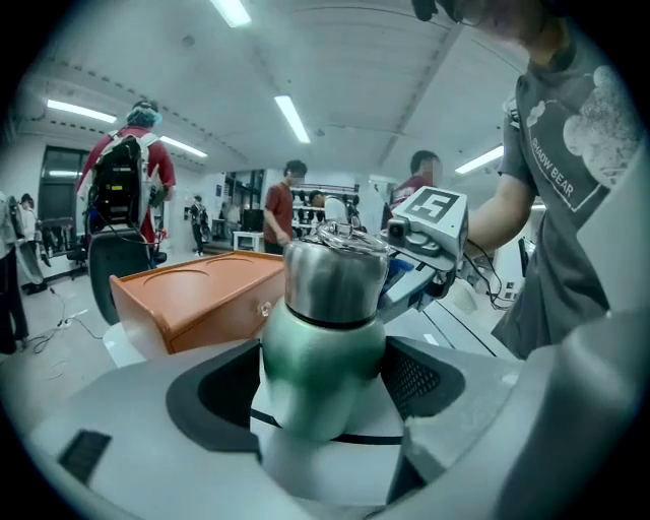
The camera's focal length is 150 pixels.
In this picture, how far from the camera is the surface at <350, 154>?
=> 328 centimetres
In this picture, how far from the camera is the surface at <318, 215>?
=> 355 centimetres
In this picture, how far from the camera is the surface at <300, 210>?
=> 355 centimetres
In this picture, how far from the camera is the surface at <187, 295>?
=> 12 centimetres
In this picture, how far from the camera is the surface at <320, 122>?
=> 221 centimetres
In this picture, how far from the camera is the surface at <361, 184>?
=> 386 centimetres
